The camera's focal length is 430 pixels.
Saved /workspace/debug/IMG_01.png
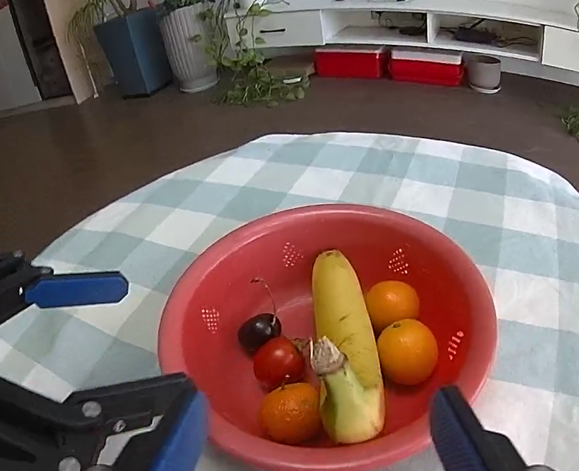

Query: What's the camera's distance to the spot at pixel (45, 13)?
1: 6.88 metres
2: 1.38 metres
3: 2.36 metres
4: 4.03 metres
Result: 3: 2.36 metres
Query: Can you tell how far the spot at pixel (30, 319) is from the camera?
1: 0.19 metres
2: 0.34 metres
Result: 2: 0.34 metres
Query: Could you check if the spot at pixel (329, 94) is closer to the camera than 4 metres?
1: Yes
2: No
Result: 1: Yes
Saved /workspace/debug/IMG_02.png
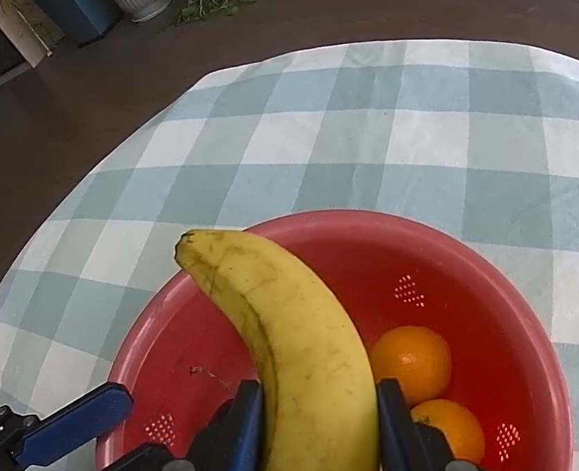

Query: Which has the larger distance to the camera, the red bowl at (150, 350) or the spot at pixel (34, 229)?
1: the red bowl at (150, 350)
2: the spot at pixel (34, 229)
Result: 2: the spot at pixel (34, 229)
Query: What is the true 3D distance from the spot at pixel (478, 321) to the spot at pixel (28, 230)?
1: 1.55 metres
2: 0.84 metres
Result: 1: 1.55 metres
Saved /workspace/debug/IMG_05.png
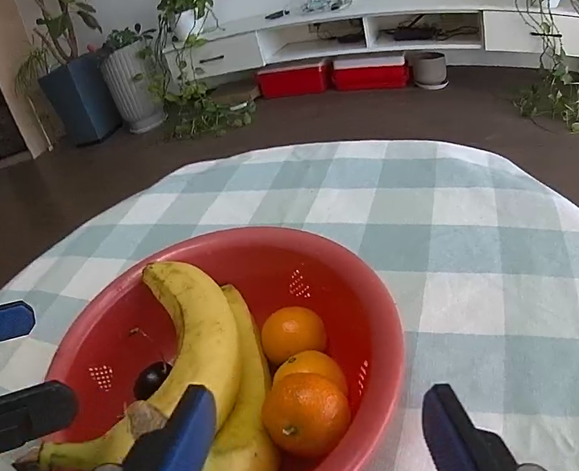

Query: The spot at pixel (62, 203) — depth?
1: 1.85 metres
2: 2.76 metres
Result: 1: 1.85 metres
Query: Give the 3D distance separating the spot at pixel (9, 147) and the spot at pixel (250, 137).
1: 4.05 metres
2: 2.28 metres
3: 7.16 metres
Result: 2: 2.28 metres
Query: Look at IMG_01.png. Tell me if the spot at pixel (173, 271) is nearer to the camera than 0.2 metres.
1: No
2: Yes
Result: 1: No
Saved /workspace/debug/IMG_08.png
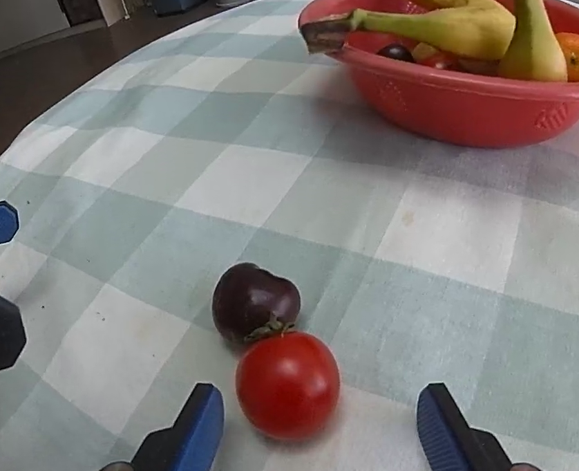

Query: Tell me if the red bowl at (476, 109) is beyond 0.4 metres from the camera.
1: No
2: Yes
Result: 1: No
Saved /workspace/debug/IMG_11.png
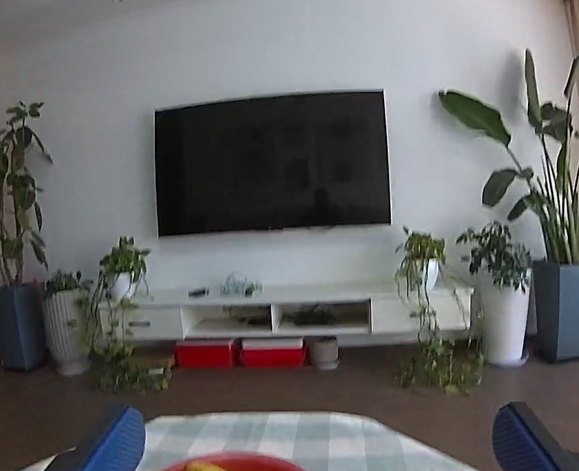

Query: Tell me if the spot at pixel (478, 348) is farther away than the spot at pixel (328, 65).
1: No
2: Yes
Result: 1: No
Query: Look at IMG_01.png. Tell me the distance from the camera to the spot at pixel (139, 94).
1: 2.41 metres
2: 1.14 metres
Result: 1: 2.41 metres
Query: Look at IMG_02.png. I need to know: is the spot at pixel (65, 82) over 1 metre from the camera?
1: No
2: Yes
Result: 2: Yes
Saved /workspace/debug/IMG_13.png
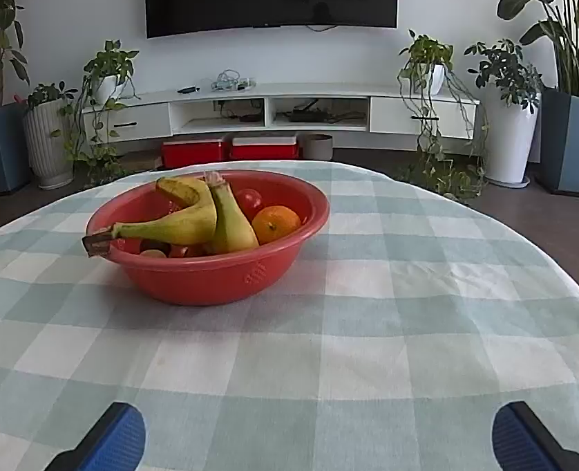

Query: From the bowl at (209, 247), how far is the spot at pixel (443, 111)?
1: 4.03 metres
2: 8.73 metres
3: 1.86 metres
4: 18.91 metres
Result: 3: 1.86 metres
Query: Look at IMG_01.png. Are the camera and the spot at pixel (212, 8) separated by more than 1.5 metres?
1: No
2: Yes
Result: 2: Yes
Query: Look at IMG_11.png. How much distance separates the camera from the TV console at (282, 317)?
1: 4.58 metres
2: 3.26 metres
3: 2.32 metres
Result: 3: 2.32 metres
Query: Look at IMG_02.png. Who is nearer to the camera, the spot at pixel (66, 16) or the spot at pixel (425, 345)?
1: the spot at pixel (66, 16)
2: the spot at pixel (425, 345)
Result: 2: the spot at pixel (425, 345)
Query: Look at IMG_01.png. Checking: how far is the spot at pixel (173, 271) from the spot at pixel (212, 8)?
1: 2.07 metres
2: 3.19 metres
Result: 1: 2.07 metres
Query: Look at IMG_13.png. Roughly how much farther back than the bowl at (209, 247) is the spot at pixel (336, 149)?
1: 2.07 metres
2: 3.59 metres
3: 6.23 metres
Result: 1: 2.07 metres
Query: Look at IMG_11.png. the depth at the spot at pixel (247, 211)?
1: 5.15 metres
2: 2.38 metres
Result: 2: 2.38 metres
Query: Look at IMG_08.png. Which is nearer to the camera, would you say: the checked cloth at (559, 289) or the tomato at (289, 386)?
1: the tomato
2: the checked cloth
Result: 1: the tomato
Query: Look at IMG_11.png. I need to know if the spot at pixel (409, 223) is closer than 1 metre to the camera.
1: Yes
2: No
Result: 2: No
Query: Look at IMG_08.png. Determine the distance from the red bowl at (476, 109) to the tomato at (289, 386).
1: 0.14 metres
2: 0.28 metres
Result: 1: 0.14 metres
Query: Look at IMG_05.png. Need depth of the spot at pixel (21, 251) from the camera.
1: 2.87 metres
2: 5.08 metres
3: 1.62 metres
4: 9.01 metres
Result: 3: 1.62 metres
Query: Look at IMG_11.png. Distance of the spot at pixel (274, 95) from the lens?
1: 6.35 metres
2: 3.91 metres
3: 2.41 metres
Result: 3: 2.41 metres
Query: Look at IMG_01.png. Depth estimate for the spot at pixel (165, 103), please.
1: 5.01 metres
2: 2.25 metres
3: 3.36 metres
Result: 2: 2.25 metres
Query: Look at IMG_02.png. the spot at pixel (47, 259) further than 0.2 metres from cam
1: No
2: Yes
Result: 2: Yes
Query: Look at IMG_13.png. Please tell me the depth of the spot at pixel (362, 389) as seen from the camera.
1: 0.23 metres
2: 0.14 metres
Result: 1: 0.23 metres
